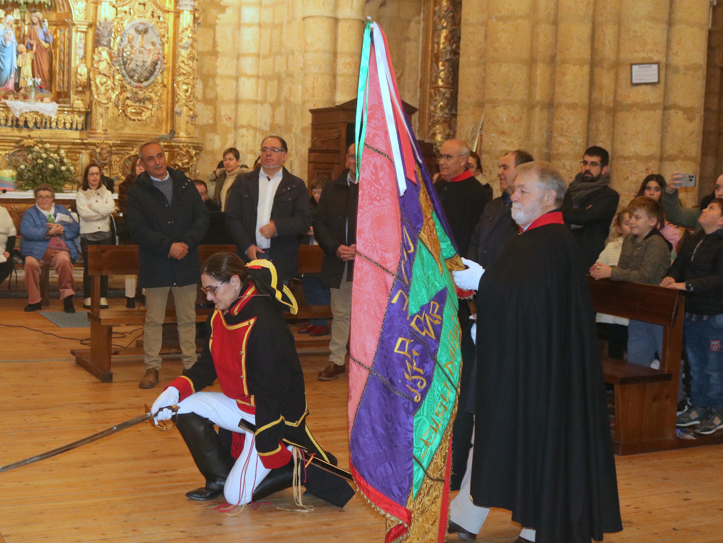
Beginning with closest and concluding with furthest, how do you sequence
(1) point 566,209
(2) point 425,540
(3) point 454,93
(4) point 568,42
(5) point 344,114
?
(2) point 425,540 < (1) point 566,209 < (4) point 568,42 < (5) point 344,114 < (3) point 454,93

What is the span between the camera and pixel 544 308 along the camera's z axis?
143 inches

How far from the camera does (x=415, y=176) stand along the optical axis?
3360mm

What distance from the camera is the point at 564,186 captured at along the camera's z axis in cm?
381

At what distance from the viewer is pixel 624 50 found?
335 inches

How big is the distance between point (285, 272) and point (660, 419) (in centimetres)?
276

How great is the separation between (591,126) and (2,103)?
807 cm

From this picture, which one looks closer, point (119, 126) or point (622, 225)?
point (622, 225)

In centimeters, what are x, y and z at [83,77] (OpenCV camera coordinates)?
(-391, -273, 1303)

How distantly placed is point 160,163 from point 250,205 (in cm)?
73

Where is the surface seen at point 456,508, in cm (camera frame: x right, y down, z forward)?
(41, 103, 407)

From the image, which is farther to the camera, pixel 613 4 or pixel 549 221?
pixel 613 4

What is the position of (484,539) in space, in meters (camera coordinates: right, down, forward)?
(0.53, 1.16, 4.08)

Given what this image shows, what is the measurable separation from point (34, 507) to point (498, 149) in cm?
598

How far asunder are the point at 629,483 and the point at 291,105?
366 inches

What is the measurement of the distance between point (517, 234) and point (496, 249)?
919 millimetres

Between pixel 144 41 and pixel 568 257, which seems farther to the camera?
pixel 144 41

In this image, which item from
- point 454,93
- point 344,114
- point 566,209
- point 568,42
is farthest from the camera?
point 454,93

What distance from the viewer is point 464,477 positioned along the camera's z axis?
4.12 meters

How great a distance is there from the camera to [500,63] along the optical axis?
890 centimetres

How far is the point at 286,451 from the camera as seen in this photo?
4.24 meters

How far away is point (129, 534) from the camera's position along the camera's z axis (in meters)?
3.86

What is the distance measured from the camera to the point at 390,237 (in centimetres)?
329
